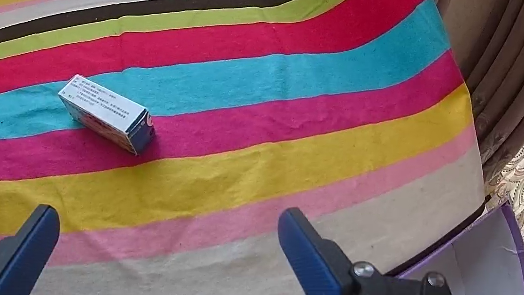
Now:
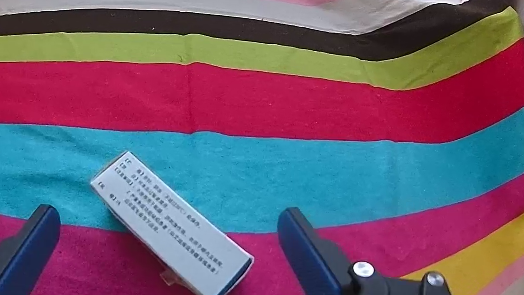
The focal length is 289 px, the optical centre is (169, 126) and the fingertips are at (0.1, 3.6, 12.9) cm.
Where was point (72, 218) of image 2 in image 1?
[52, 127]
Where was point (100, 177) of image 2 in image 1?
[63, 89]
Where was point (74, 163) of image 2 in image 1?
[51, 100]
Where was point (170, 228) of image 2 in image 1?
[100, 102]
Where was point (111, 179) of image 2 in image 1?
[68, 89]
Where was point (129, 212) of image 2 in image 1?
[79, 100]
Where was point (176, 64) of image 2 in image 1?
[112, 36]
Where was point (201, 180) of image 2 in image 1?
[128, 93]
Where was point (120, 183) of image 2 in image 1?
[73, 89]
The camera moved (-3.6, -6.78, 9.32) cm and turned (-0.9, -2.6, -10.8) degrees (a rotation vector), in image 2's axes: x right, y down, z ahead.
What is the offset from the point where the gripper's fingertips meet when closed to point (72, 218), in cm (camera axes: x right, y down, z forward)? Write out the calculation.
In image 1: (52, 127)
Lens distortion: small
Corrected for the turn = (52, 127) rotated by (0.9, 2.6, 10.8) degrees = (69, 102)
Shift in y = 102 - 218 = -116 px
Pixels from centre = 102 - 126 = -24 px
Depth = (focal length · move down - pixels from centre · move ahead) / shift = (289 · (-6.78) - (-24) · 9.32) / (-116) = (-1959.42 - (-223.68)) / (-116) = -1735.74 / (-116) = 15.0 cm
Right of the camera ≈ -5.5 cm
Down from the camera ≈ 5.1 cm
From the fingertips = (right, down, depth) - fingertips = (-5.5, 5.1, 15.0) - (0.1, 3.6, 12.9) = (-5.6, 1.5, 2.1) cm
Between the fingers? no
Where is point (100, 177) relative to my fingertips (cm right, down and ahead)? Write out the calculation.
In image 1: (63, 89)
Lens distortion: small
Corrected for the turn = (63, 89) rotated by (0.9, 2.6, 10.8) degrees = (86, 67)
Shift in y = 67 - 177 = -110 px
Pixels from centre = 67 - 126 = -59 px
Depth = (focal length · move down - pixels from centre · move ahead) / shift = (289 · (-6.78) - (-59) · 9.32) / (-110) = (-1959.42 - (-549.88)) / (-110) = -1409.54 / (-110) = 12.8 cm
Right of the camera = (x - centre x) · depth / focal length = (100 - 169) · 12.8 / 289 = -3.1 cm
Down from the camera = (y - centre y) · depth / focal length = (177 - 126) · 12.8 / 289 = 2.3 cm
From the fingertips = (right, down, depth) - fingertips = (-3.1, 2.3, 12.8) - (0.1, 3.6, 12.9) = (-3.2, -1.3, -0.1) cm
Between the fingers? maybe
